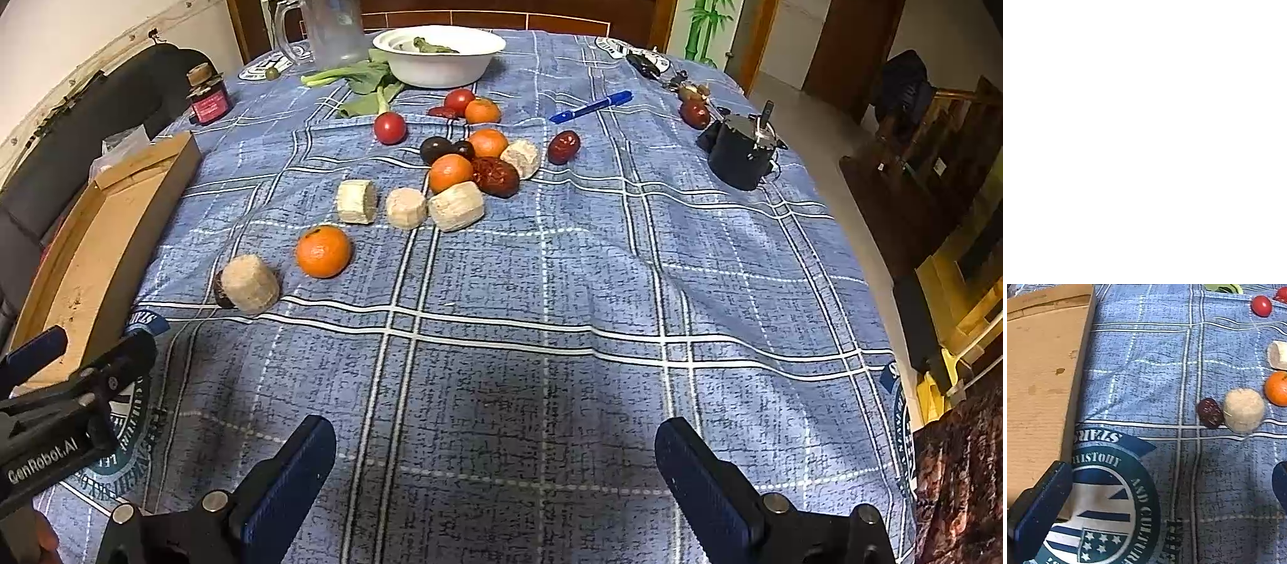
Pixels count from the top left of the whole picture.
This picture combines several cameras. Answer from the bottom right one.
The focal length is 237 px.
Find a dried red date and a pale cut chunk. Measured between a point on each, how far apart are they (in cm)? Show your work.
Dried red date: pixel (1210, 412), depth ≈ 19.6 cm
Pale cut chunk: pixel (1243, 409), depth ≈ 17.9 cm
Gap in the image plane ≈ 2.4 cm
Depth gap = 19.6 − 17.9 = 1.7 cm
Distance = √(gap in the image plane² + depth gap²) = √(2.4² + 1.7²) = 2.9 cm
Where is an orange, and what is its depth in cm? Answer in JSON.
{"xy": [1282, 388], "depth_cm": 19.9}
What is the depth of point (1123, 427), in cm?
20.1
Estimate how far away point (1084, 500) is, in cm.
16.1
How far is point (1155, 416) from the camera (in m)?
0.208
